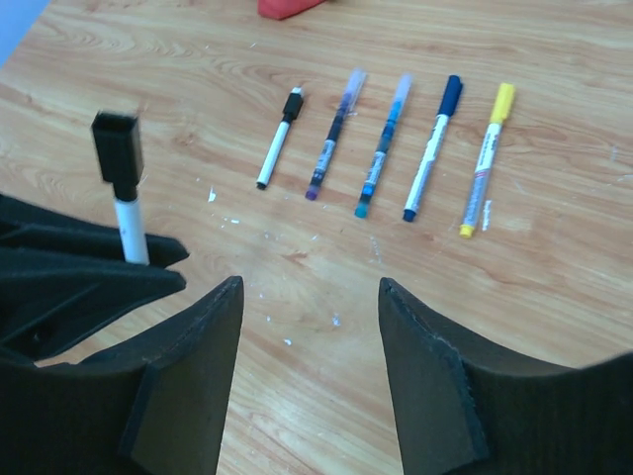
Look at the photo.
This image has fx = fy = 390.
Operator: Note to self: check how much farther the surface at (523, 142) is from the camera than the surface at (61, 339).
Robot: approximately 0.127 m
Operator: What is the distance between the surface at (173, 312) and the surface at (33, 303), measured point to point?
Robot: approximately 0.189 m
Operator: What's the range from the camera to the surface at (33, 303)?
Robot: approximately 0.168 m
Operator: What distance is there between the surface at (61, 339) and the surface at (574, 307)?
Robot: approximately 0.311 m
Operator: closest to cam between the surface at (574, 307) and the surface at (173, 312)?
Robot: the surface at (574, 307)
Operator: What's the distance to the surface at (363, 256) from the camera position?
Robot: approximately 0.318 m
